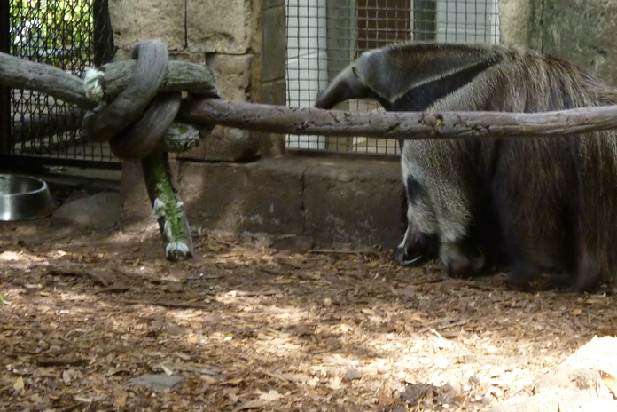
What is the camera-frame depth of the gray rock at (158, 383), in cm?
612.5
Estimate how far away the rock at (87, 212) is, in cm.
760.5
